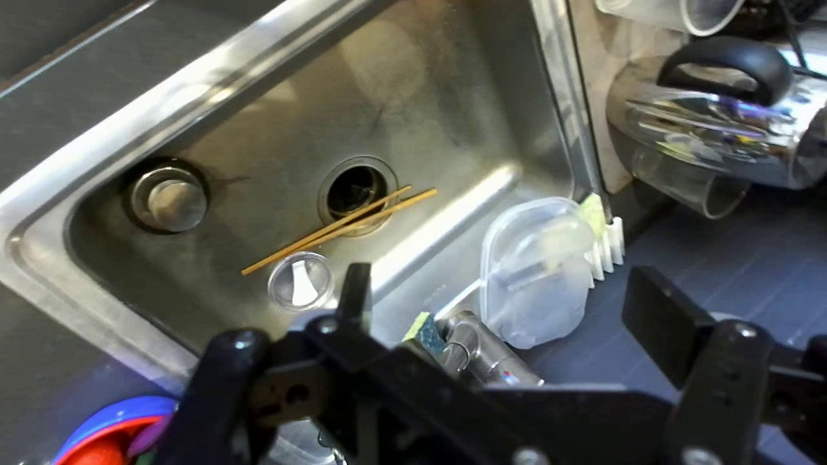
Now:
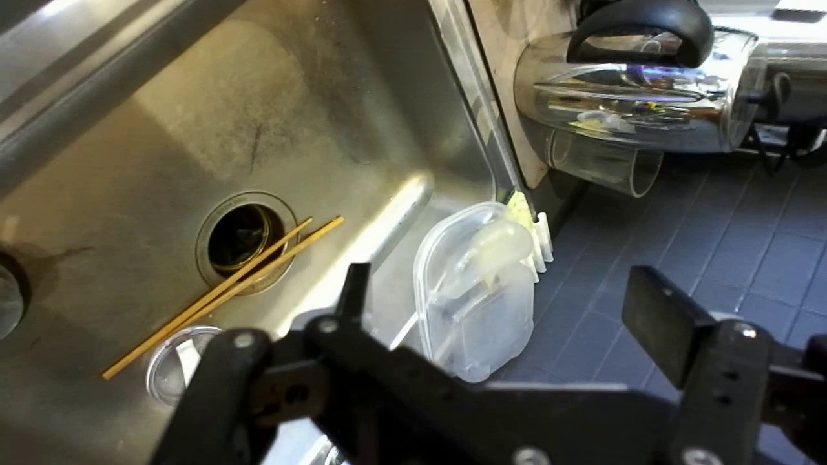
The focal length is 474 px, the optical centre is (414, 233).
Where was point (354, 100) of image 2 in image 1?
[464, 92]
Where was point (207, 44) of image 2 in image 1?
[355, 38]
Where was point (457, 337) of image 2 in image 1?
[510, 307]
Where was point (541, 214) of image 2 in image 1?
[617, 219]
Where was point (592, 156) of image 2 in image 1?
[674, 174]
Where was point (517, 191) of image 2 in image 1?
[594, 193]
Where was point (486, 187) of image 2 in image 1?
[565, 185]
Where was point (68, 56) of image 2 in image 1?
[266, 47]
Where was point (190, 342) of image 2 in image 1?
[302, 262]
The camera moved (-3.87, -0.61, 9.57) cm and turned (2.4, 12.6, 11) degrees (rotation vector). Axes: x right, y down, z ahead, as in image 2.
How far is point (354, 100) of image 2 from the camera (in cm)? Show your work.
Match in image 1: (464, 92)
Lens distortion: small
Without the rotation = (464, 92) rotated by (-2.4, -12.6, -11) degrees = (334, 115)
Parallax in x = 334 - 354 = -20 px
Pixels from centre = 334 - 414 = -80 px
Depth = (focal length * move right - pixels from centre * move ahead) / parallax = (474 * (-3.87) - (-80) * 9.57) / (-20) = (-1834.38 - (-765.6)) / (-20) = -1068.78 / (-20) = 53.4 cm
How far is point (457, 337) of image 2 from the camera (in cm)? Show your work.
Match in image 1: (510, 307)
Lens distortion: small
Without the rotation = (510, 307) rotated by (-2.4, -12.6, -11) degrees = (419, 316)
Parallax in x = 419 - 457 = -38 px
Pixels from centre = 419 - 414 = 5 px
Depth = (focal length * move right - pixels from centre * move ahead) / parallax = (474 * (-3.87) - 5 * 9.57) / (-38) = (-1834.38 - 47.85) / (-38) = -1882.23 / (-38) = 49.5 cm
